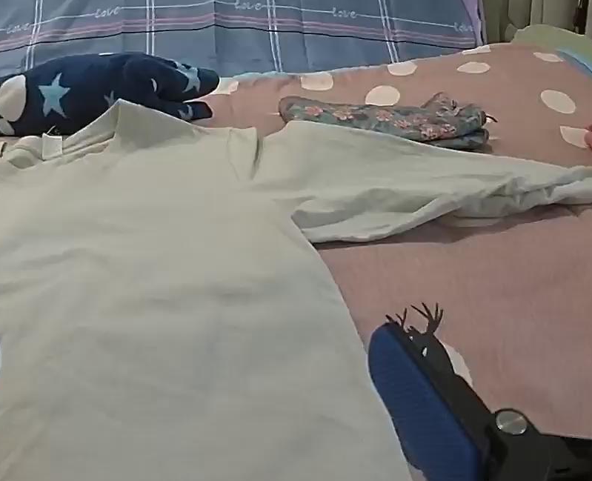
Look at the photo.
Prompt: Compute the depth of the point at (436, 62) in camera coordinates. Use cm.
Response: 88.2cm

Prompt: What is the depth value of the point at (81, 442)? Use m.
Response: 0.180m

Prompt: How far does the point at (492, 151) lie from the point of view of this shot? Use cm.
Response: 44.7cm

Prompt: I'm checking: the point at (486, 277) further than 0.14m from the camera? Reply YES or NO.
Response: YES

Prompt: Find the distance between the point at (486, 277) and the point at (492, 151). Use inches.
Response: 8.0in

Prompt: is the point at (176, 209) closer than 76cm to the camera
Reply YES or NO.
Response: YES

